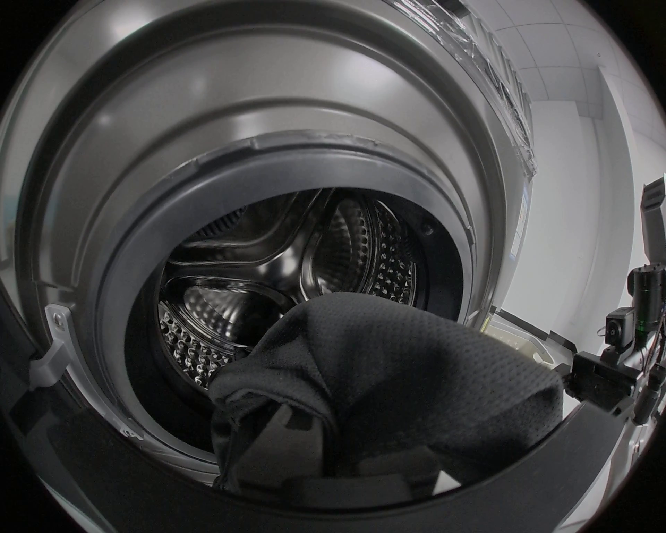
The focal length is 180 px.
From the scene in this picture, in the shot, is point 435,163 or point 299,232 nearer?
point 435,163

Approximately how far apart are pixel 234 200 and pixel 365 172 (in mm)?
54

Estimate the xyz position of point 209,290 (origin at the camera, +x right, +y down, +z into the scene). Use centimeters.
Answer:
(-25.9, 5.2, 33.2)

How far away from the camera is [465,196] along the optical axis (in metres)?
0.119

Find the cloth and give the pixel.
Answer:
(389, 374)

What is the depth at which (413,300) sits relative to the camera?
231mm

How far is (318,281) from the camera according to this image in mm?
411

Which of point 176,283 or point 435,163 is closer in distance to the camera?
point 435,163

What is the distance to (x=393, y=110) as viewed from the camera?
0.074 meters

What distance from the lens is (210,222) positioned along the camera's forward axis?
0.178ft

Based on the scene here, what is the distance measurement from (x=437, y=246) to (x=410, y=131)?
93 millimetres

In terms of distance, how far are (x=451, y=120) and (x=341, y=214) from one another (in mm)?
317

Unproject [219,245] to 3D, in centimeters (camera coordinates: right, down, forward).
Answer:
(-21.5, -3.9, 30.6)

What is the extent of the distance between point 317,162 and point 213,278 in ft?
1.175

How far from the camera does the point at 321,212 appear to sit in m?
0.375

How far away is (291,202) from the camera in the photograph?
34.5 centimetres

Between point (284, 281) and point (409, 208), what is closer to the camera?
point (409, 208)

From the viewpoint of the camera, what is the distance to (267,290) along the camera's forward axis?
36.9cm
